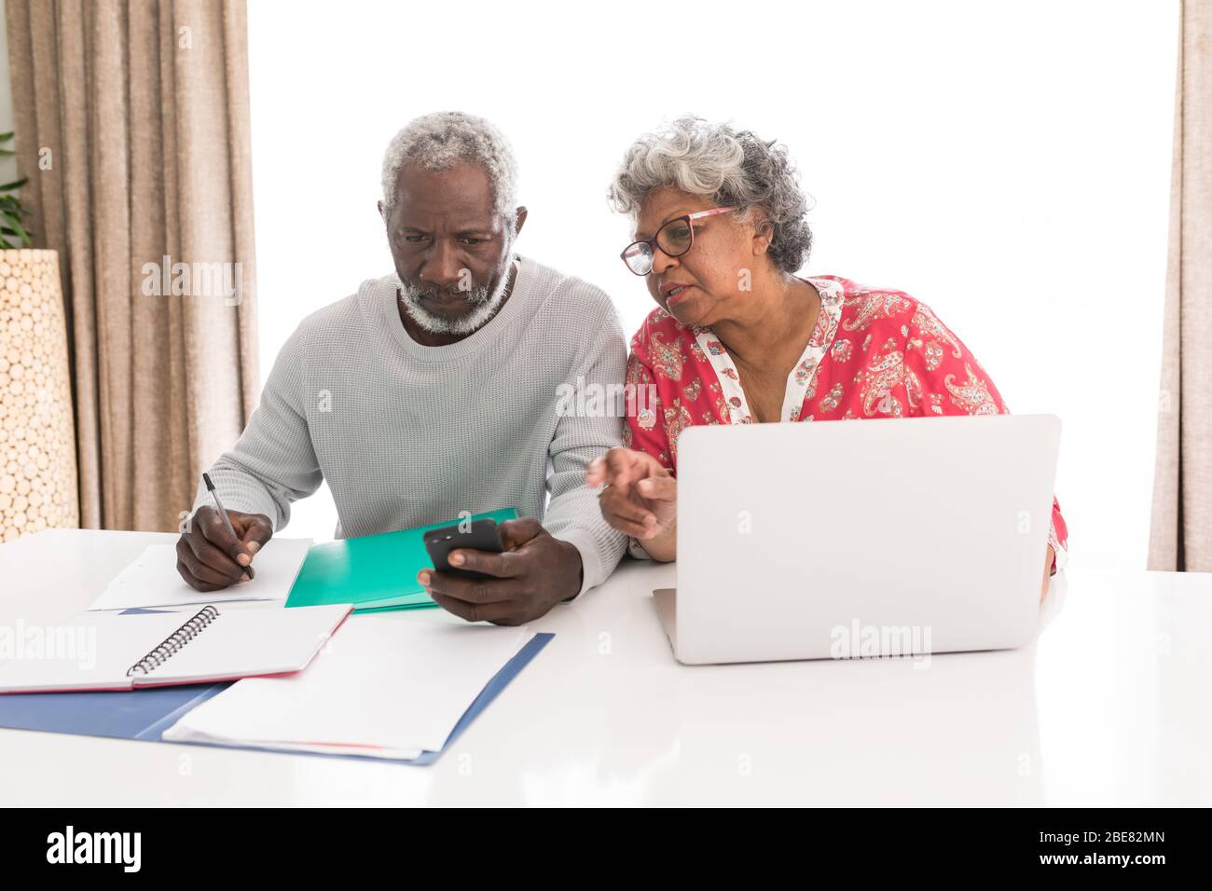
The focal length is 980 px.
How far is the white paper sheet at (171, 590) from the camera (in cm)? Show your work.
Edge pixels: (90, 610), (311, 544)
True size: about 32.5 cm
Size in pixels = sqrt((311 - 90)^2 + (610 - 544)^2) = 231 px
Depth = focal length * true size / size in pixels = 980 * 32.5 / 231 = 137.9 cm
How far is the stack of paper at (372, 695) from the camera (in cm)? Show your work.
Edge pixels: (164, 738), (533, 635)
True size: about 38.6 cm
Size in pixels = sqrt((533 - 164)^2 + (738 - 635)^2) = 383 px
Depth = focal length * true size / size in pixels = 980 * 38.6 / 383 = 98.8 cm
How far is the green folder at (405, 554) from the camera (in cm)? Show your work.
Edge pixels: (306, 556), (517, 516)
True size: about 30.3 cm
Size in pixels = sqrt((517 - 306)^2 + (556 - 516)^2) = 215 px
Depth = focal length * true size / size in pixels = 980 * 30.3 / 215 = 138.1 cm
